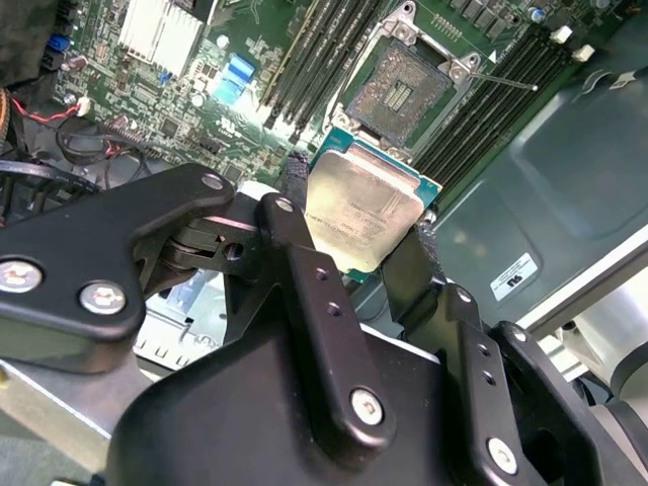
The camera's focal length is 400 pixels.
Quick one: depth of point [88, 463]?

2 in

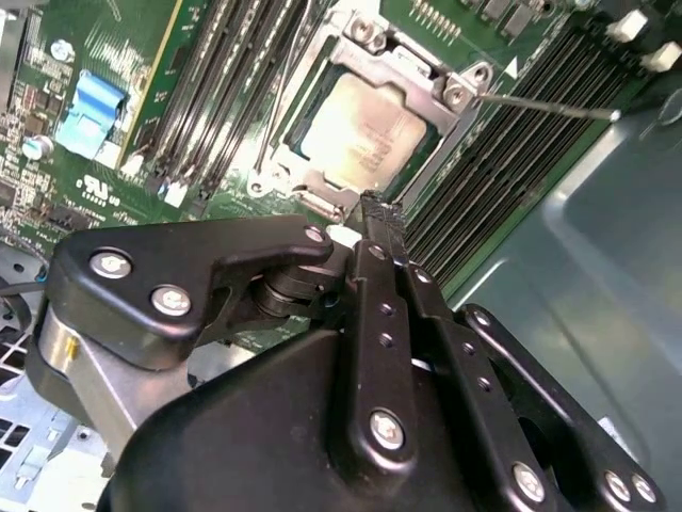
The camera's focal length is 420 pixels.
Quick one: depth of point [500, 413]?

3 in

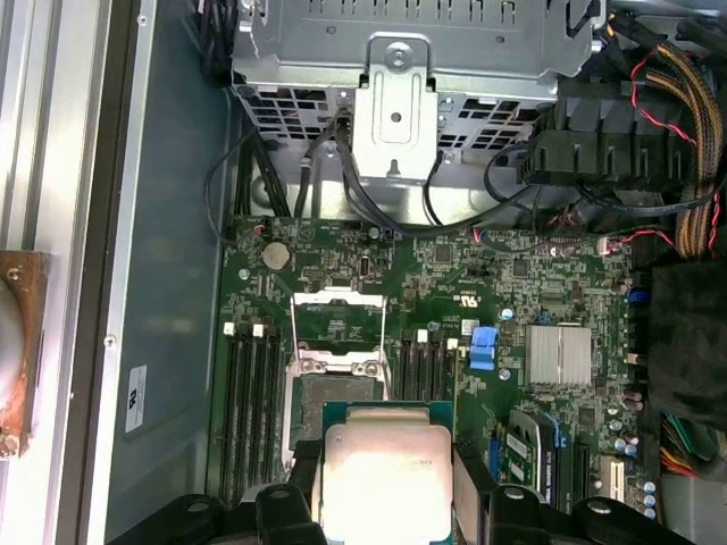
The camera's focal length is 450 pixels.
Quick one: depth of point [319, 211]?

14 in

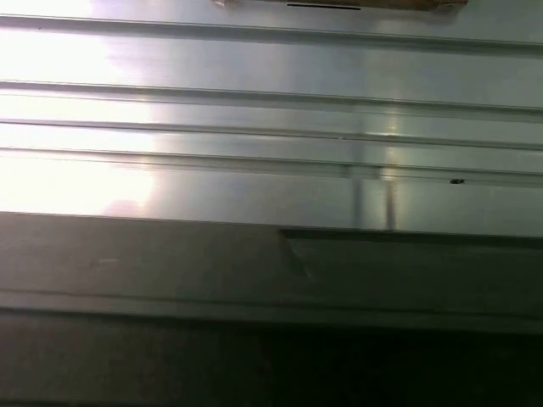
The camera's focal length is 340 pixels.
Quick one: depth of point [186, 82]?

8 in

